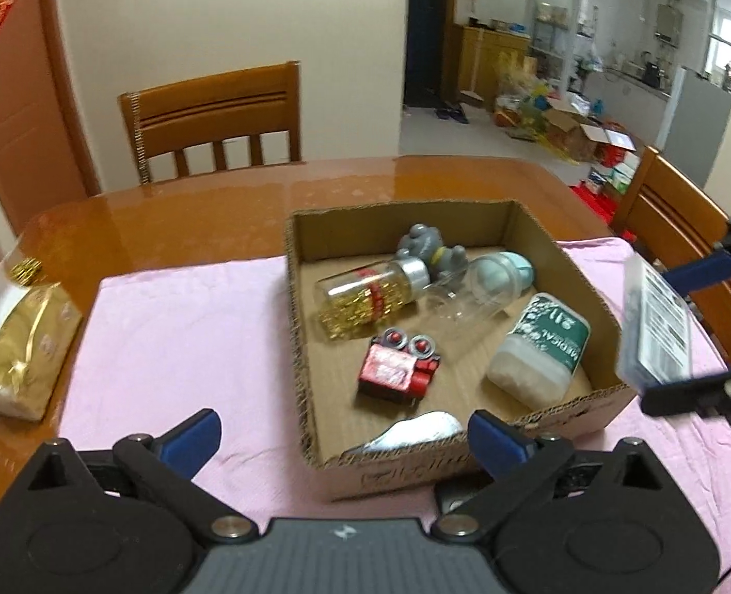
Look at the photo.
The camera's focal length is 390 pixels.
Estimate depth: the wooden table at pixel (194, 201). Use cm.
50.2 centimeters
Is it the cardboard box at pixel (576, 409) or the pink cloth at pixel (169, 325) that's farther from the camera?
the pink cloth
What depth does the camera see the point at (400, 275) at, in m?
0.320 meters
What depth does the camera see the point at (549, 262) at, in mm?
350 millimeters
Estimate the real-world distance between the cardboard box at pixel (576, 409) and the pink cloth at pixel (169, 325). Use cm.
35.1 centimeters
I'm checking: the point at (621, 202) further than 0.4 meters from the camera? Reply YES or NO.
YES
